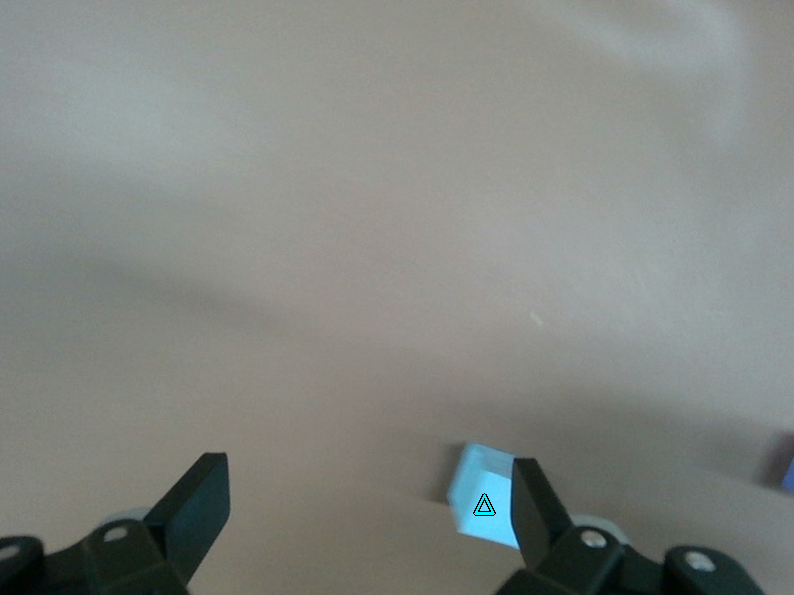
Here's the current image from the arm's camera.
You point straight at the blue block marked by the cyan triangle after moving 8 cm to the right and 13 cm down.
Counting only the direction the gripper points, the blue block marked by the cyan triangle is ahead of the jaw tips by 24 cm.
